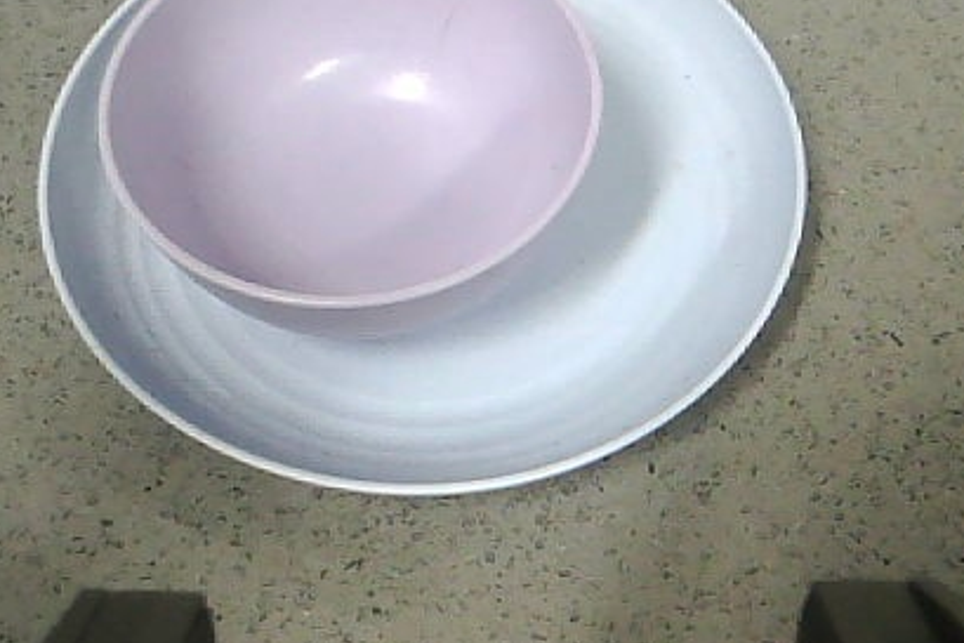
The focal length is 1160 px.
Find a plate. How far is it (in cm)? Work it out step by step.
Pixel: (637, 300)
Edges: (41, 191), (804, 191)
Span in pixels = 804 - 41 = 763 px
Actual span ~ 22.1 cm
Depth = focal length * actual span / span in pixels = 1160 * 22.1 / 763 = 33.6 cm
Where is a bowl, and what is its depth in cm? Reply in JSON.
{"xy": [350, 111], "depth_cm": 37.6}
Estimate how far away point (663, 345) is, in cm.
33.5
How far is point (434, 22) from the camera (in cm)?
36.6
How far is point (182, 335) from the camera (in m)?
0.336
